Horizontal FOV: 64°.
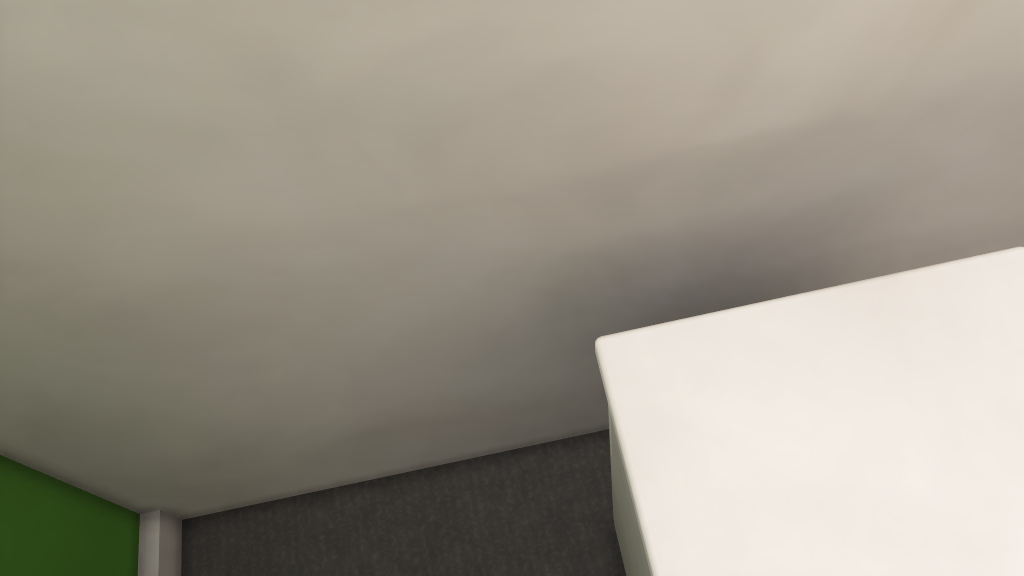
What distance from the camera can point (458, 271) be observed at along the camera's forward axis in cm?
100.6

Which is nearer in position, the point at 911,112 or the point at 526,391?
the point at 911,112

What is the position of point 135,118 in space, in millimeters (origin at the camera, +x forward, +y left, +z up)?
(692, 316, 142)

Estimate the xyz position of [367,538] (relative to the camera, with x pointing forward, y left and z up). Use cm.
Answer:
(161.0, 28.2, -48.9)

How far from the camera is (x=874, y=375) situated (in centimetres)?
77.3

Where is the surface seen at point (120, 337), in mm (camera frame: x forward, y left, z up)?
(1000, 475, -60)

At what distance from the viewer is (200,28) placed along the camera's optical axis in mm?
623

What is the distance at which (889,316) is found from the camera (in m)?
0.798

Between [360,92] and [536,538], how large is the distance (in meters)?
1.090

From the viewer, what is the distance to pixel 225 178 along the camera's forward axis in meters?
0.779

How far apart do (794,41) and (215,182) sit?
554mm

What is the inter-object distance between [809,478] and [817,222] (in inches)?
16.97

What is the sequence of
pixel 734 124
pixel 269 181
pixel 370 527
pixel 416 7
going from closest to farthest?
pixel 416 7, pixel 269 181, pixel 734 124, pixel 370 527

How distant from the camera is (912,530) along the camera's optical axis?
0.706 metres

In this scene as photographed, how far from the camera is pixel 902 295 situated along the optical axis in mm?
806

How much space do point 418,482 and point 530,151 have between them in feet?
3.275

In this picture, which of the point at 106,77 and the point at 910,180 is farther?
the point at 910,180

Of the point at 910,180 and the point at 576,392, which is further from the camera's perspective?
the point at 576,392

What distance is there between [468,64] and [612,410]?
34.7 centimetres

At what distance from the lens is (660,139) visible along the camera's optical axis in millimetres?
847

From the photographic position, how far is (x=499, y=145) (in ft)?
2.653

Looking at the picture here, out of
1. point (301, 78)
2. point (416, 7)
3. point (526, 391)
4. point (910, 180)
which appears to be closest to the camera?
point (416, 7)

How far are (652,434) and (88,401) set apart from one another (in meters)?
0.801
